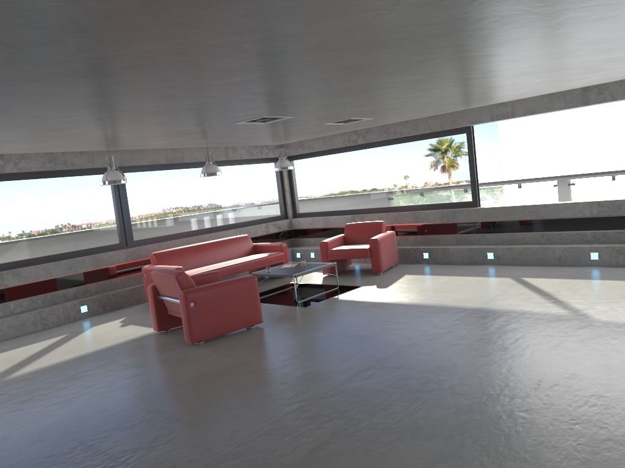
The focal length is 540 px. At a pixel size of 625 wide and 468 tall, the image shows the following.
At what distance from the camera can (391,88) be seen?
5.64 meters

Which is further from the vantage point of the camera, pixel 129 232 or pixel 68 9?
pixel 129 232

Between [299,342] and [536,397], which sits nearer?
[536,397]

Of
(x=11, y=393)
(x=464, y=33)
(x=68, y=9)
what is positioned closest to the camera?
(x=68, y=9)

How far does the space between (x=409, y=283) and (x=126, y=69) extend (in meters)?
6.10

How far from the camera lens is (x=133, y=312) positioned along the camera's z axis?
8.82m

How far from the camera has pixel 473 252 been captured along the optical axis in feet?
31.5

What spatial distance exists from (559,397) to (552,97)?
245 inches

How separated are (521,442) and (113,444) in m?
2.88

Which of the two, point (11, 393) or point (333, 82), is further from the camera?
point (11, 393)

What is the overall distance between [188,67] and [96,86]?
30.3 inches

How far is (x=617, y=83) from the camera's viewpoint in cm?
810

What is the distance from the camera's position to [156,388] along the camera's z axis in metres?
5.14

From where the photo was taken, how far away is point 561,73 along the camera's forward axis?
19.5 ft

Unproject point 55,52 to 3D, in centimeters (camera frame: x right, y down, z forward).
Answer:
(-142, -101, 299)

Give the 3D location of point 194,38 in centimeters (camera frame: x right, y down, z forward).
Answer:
(-66, -110, 304)

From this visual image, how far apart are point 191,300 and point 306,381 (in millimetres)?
2107

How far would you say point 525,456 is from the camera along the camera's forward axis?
3.23 meters

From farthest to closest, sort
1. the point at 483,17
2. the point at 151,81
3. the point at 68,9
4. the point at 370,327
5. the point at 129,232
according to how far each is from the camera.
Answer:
1. the point at 129,232
2. the point at 370,327
3. the point at 151,81
4. the point at 483,17
5. the point at 68,9

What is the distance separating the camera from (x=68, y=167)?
9037mm

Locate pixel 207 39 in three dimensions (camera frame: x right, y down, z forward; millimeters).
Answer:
(-599, -1110, 3082)

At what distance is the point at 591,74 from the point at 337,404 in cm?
485

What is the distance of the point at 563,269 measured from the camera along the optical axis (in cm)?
836
